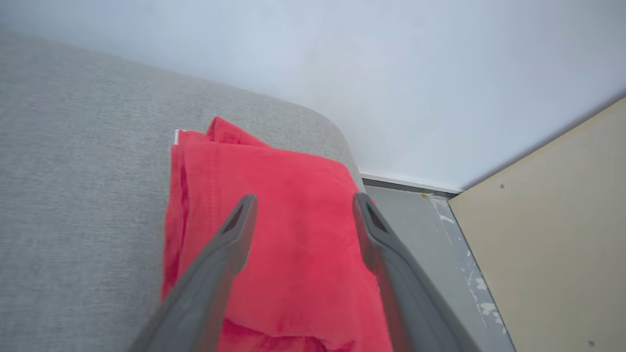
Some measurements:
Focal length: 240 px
From the camera's point of view, which is nearer: the spot at <83, 214> or the pale wall at <391, 73>?
=> spot at <83, 214>
distance camera the spot at <62, 198>
Answer in mm. Just the number.
=> 163
What depth does the camera see the spot at <83, 164> at, in mm? Just the number.
=> 181
For this image, determine the depth of the spot at <381, 153>. Answer in mm. Just the number.
=> 694
